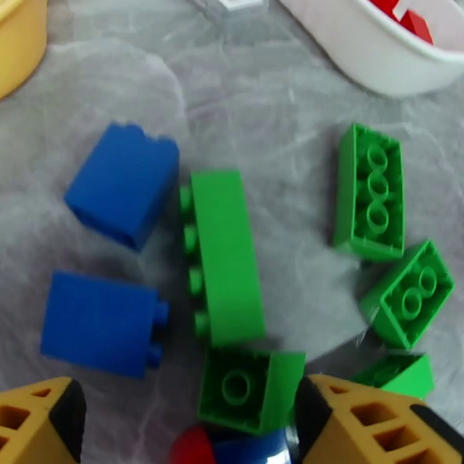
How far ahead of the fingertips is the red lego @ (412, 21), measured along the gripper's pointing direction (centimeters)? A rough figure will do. 17 cm ahead.
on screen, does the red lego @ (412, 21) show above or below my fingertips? In the photo, the red lego @ (412, 21) is above the fingertips.
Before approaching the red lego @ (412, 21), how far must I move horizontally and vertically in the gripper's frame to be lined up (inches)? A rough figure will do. The gripper should go 7 in to the right and 6 in up.
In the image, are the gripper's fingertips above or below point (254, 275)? In the image, the gripper's fingertips are below point (254, 275).
